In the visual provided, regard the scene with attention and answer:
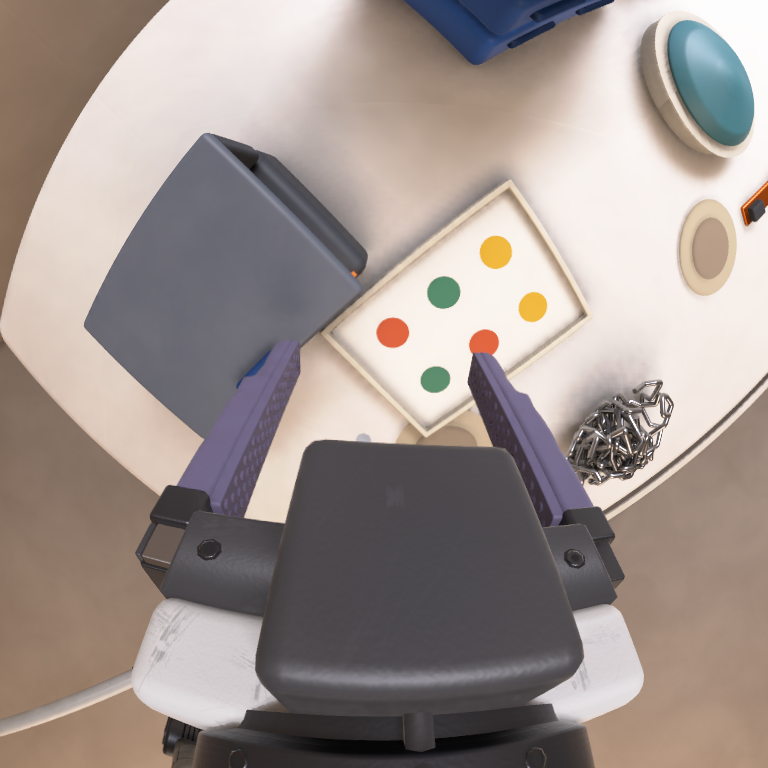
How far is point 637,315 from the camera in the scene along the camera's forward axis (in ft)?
0.98

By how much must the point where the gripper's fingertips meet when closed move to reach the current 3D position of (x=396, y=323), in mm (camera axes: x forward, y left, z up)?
(129, -10, 40)

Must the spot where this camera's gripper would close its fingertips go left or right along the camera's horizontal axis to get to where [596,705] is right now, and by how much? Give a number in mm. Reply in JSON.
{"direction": "right", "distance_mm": 30}

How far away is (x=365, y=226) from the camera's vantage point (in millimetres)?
266

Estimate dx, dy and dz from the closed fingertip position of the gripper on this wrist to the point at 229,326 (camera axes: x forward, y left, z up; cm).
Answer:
(1.2, 8.5, 2.1)

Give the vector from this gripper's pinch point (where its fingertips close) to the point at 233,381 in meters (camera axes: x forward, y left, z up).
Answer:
(0.029, 0.089, -0.009)

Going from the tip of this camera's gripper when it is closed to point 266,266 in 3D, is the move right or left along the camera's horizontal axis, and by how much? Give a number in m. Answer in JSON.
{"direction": "left", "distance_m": 0.059}

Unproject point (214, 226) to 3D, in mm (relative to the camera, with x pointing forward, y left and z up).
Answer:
(153, 85, 79)

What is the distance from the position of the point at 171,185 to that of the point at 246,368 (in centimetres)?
11.0

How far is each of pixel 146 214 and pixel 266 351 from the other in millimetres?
104

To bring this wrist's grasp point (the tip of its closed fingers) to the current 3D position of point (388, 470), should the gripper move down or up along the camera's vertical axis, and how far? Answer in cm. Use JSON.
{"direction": "down", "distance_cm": 2.2}

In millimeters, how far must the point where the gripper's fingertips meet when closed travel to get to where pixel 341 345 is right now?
140

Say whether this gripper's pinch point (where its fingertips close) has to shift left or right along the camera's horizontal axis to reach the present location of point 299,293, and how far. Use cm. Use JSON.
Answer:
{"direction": "left", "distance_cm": 4.3}

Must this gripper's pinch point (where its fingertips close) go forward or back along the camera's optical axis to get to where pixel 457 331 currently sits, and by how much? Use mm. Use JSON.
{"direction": "forward", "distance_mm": 133}

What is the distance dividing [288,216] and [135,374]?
143 millimetres

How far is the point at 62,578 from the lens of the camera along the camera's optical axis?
778mm

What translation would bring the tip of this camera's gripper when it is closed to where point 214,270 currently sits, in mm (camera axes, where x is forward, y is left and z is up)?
(-4, 88, 48)

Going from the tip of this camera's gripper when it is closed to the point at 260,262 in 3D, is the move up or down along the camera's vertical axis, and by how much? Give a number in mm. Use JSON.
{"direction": "up", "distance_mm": 50}

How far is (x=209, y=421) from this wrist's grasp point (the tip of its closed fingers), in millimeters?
126

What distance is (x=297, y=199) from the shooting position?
208mm
